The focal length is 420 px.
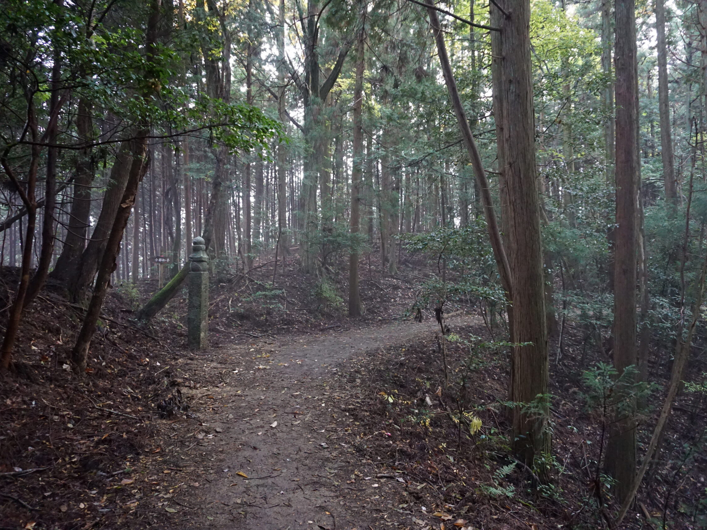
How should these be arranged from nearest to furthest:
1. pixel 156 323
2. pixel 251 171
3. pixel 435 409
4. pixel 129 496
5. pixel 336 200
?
pixel 129 496 < pixel 435 409 < pixel 156 323 < pixel 336 200 < pixel 251 171

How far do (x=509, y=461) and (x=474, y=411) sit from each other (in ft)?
4.27

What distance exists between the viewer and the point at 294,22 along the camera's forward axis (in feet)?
22.4

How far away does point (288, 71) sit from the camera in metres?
15.9

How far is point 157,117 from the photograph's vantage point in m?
4.44

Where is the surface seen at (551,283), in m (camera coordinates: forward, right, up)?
(11.12, 5.31, -0.50)

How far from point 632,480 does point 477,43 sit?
32.4ft

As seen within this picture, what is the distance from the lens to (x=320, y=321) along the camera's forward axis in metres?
12.8

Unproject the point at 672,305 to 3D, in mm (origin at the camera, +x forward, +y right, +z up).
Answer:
(11374, 8736, -1099)

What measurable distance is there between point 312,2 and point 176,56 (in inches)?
401

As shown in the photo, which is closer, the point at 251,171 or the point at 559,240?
the point at 559,240

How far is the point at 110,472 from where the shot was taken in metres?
3.91

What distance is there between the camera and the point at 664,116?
1439 centimetres

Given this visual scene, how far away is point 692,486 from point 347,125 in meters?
17.3

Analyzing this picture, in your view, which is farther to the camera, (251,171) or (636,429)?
(251,171)

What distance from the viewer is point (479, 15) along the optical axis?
10645 mm

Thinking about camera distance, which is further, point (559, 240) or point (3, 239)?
point (559, 240)

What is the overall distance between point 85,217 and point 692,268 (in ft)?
47.4

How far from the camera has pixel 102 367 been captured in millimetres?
5972

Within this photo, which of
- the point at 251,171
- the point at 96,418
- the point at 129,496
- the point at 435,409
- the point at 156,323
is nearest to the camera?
the point at 129,496

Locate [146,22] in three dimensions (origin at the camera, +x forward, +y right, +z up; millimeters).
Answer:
(6694, -3301, 3872)

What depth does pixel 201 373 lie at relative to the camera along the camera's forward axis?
7.16 meters

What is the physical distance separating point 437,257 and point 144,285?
423 inches
